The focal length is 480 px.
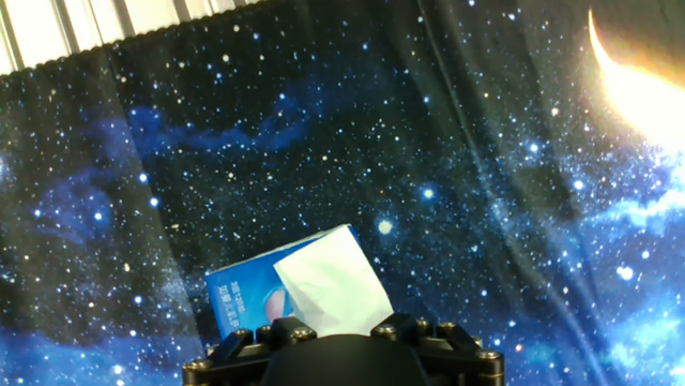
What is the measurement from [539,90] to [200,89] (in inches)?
9.24

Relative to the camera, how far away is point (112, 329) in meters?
0.326

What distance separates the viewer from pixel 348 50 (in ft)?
1.104

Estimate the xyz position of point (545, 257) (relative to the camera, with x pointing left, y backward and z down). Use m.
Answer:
(-0.135, -0.331, 0.039)

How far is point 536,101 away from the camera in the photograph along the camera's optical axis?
1.103 feet

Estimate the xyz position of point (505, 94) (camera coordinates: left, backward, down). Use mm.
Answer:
(-110, -336, -73)

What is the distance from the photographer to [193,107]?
13.13 inches

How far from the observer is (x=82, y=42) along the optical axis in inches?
13.19

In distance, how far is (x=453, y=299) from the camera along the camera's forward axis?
0.329m

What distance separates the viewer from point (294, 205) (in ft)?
1.086

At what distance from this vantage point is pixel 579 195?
33.3 centimetres

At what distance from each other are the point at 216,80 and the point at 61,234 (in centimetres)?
14.8

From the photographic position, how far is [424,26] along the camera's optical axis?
1.107 ft

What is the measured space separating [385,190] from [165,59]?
17.7 cm

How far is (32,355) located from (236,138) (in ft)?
0.652

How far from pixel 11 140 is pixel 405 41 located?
0.916ft

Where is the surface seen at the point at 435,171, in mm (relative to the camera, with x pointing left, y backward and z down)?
(-61, -333, -20)

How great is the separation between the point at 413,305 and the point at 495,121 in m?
0.138
